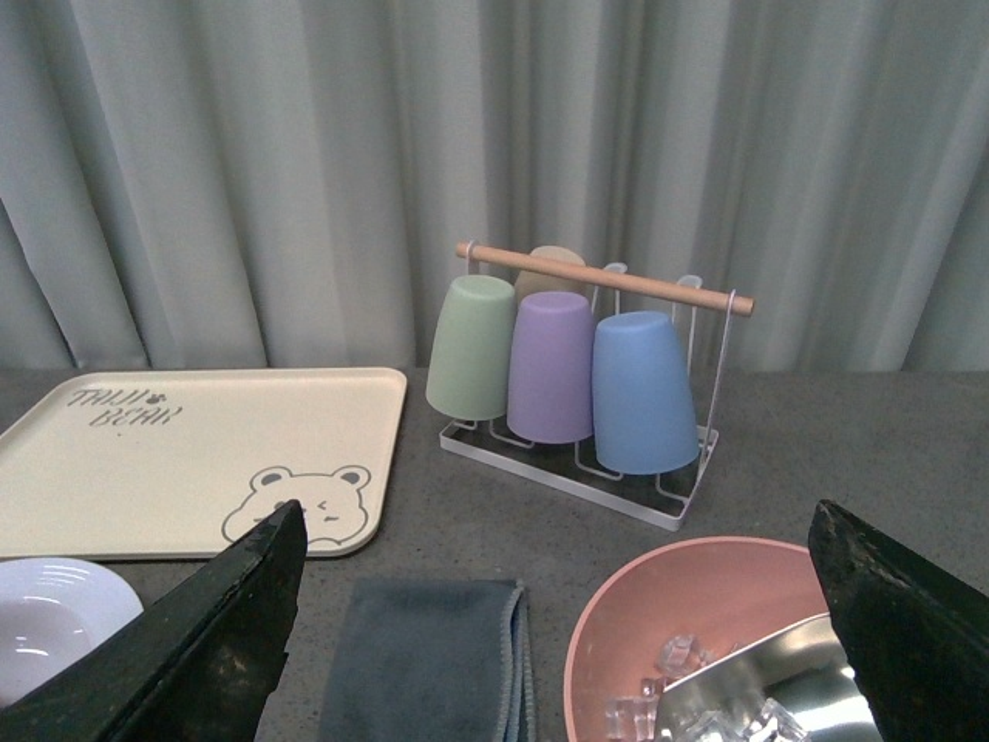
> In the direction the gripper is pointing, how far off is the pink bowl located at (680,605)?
About 16.3 centimetres.
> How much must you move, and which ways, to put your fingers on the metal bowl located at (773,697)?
Right 13.6 centimetres, down 23.2 centimetres, forward 11.6 centimetres.
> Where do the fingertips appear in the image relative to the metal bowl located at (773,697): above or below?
Above.
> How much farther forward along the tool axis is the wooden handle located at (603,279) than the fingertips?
About 41.2 centimetres.
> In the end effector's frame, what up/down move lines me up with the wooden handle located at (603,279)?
Down 11.6 centimetres.
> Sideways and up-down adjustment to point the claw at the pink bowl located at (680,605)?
Right 9.8 centimetres, down 21.8 centimetres.
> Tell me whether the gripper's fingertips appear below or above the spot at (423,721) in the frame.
Above.
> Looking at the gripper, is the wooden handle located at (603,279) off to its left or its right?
Right.
